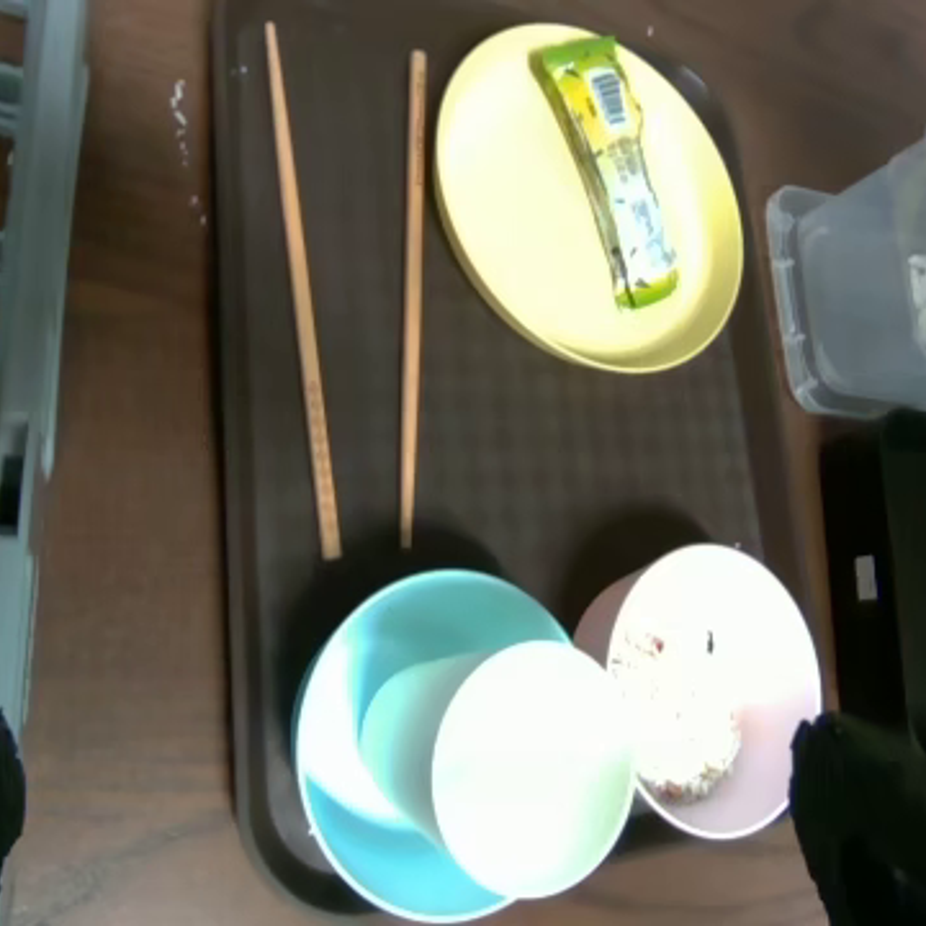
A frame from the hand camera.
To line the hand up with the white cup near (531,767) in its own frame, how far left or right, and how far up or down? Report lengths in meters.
right by 0.042, down by 0.128

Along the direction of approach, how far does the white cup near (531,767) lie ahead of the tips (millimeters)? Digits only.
122

